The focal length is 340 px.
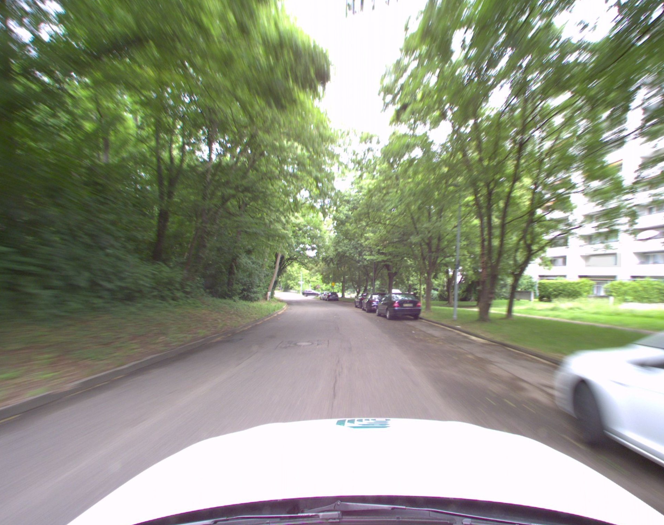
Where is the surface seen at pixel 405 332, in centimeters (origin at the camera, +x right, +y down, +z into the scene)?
(271, 251, 1176)

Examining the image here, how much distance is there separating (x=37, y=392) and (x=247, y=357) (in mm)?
3764

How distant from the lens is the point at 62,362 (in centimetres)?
629

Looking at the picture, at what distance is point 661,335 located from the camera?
243 cm

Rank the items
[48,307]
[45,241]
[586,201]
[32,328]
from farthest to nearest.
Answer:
[586,201] → [45,241] → [48,307] → [32,328]

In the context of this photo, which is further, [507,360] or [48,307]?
[48,307]

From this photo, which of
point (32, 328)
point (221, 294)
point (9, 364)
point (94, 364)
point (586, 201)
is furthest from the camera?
point (221, 294)

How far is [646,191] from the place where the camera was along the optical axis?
34.9ft

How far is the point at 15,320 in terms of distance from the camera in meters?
7.05

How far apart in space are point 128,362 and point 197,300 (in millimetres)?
9974

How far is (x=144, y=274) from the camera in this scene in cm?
1219

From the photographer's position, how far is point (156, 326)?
1045 cm

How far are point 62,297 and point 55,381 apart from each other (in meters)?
4.15

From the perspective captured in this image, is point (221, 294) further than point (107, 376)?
Yes

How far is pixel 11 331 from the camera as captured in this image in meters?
6.64

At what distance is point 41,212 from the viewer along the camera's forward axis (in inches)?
440

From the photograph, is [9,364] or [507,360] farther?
[507,360]

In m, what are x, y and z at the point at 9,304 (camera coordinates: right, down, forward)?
(-6.40, 0.87, 7.25)

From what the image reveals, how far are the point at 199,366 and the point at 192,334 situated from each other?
3.95 m

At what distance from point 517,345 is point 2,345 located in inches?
413

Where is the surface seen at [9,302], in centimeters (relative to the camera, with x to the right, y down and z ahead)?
(-642, 84, 727)

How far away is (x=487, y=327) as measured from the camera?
11623mm

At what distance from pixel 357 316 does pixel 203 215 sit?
10.0 m
